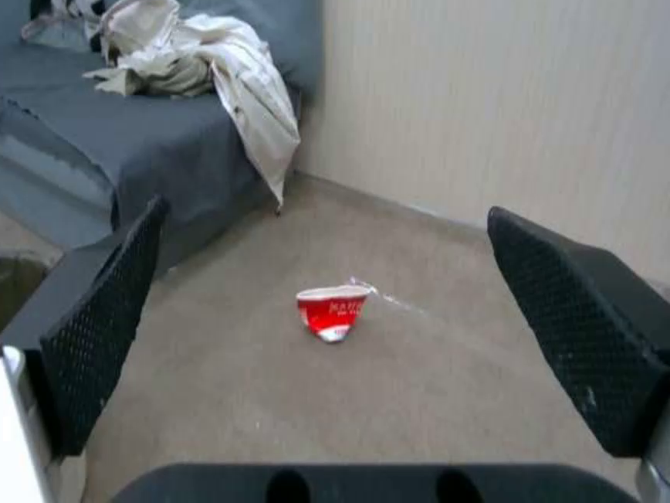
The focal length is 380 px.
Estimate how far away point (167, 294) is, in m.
0.900
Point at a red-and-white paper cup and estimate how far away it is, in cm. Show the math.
Position in the image: (329, 310)
Endpoints: (302, 318), (360, 311)
Span in the image = √((360 - 302)² + (318 - 311)²) = 58 px
Real span ≈ 12.5 cm
Distance from the camera = focal length × real span / span in the image = 380 × 12.5 / 58 = 81.9 cm
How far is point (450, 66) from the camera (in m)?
1.103
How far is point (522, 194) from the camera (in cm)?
110.2
